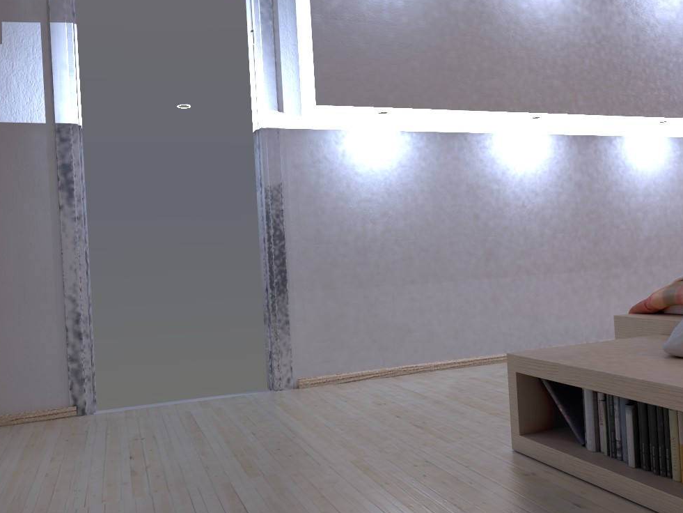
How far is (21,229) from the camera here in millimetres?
2685

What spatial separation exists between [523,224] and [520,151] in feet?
1.40

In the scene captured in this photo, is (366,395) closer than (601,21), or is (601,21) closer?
(366,395)

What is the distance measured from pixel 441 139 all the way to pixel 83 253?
1943 mm

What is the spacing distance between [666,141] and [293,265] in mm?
2629

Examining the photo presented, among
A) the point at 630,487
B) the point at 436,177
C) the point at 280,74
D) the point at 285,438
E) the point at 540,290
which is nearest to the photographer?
the point at 630,487

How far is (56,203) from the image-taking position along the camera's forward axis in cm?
274

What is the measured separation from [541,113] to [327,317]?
5.33 feet

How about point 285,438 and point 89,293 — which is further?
point 89,293

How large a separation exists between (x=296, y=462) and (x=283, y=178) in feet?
5.15

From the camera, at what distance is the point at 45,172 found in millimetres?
2725

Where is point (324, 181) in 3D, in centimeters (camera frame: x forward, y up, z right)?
(318, 39, -9)

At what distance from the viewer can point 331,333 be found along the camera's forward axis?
125 inches

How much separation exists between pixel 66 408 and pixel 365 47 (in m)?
2.18

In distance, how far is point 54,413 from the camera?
2.69 meters

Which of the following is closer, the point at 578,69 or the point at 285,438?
the point at 285,438

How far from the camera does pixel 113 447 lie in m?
2.22

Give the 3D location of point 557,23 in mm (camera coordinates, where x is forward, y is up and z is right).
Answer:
(3455, 1297, 1202)

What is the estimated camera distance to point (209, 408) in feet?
9.07

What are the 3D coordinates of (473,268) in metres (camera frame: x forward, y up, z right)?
(3.48, -0.07, 0.74)

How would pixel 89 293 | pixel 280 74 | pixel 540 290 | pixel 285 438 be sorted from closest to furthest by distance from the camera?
pixel 285 438
pixel 89 293
pixel 280 74
pixel 540 290

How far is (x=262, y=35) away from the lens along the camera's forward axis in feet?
10.1

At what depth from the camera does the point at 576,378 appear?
1660mm
